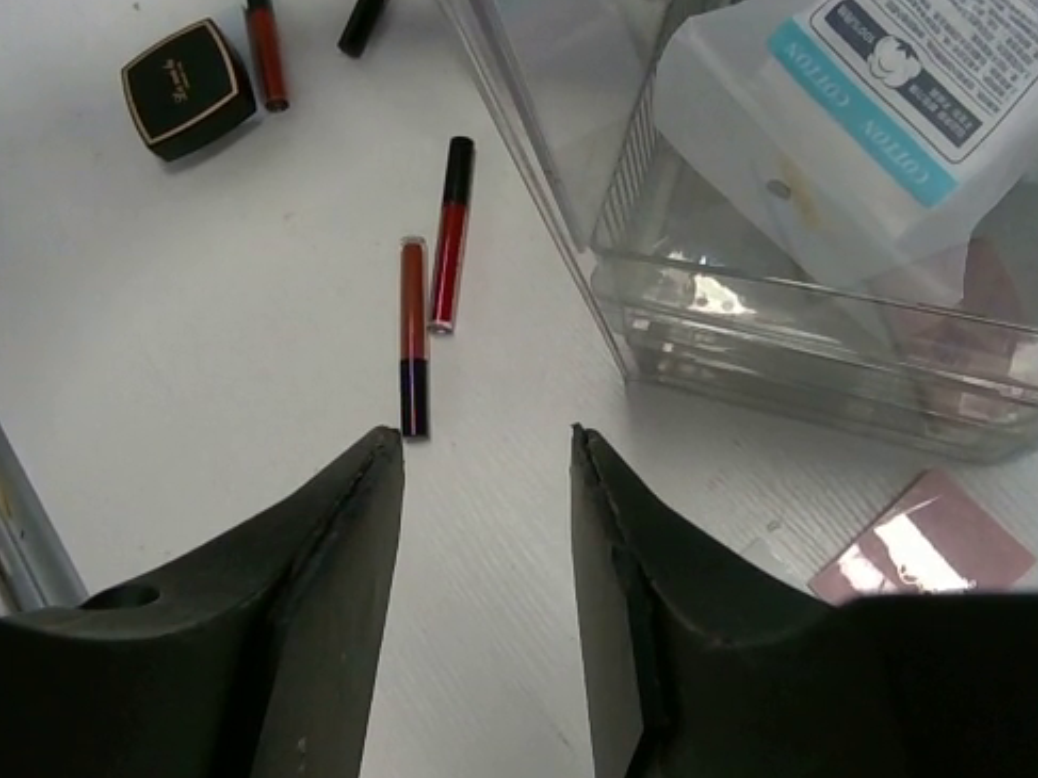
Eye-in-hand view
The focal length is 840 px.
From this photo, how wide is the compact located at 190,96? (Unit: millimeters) 70 mm.
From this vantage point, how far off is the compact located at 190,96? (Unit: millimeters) 461 mm.
